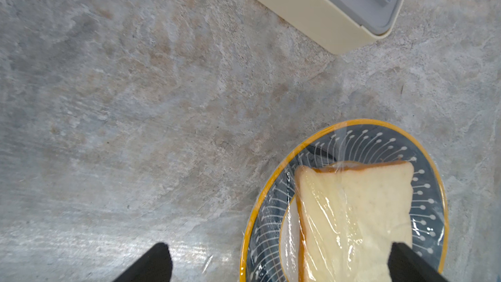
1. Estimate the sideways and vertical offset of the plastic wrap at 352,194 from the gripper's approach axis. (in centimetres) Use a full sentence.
To center the plastic wrap at 352,194 on the tool axis, the gripper moves 5 cm to the right and 4 cm down.
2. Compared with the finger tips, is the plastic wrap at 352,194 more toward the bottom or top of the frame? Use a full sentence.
The plastic wrap at 352,194 is closer to the top edge than the finger tips.
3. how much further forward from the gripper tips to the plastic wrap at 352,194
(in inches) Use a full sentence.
The forward distance from the fingertips along the approach axis to the plastic wrap at 352,194 is 3 in.
